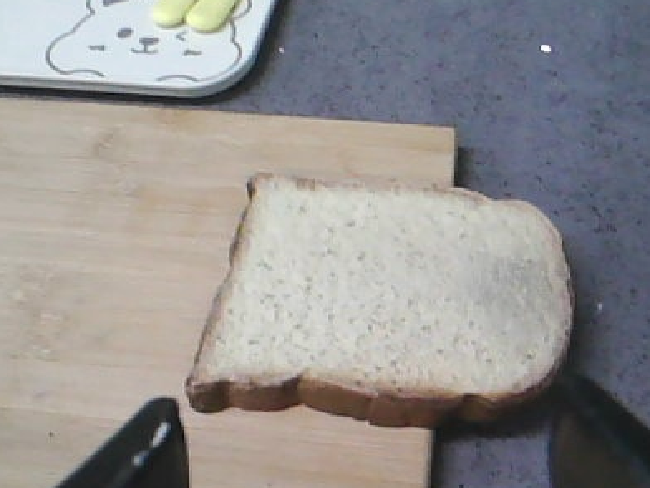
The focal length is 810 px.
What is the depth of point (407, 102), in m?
0.446
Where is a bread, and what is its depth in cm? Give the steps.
Pixel: (392, 306)
Opposite edges: (220, 291), (570, 319)
Span in pixels = √((570 - 220)² + (319 - 291)²) = 351 px
Actual span ≈ 13.4 cm
Depth = focal length · actual span / span in pixels = 810 · 13.4 / 351 = 30.9 cm
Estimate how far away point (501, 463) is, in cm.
30.2
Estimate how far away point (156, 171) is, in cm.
39.2
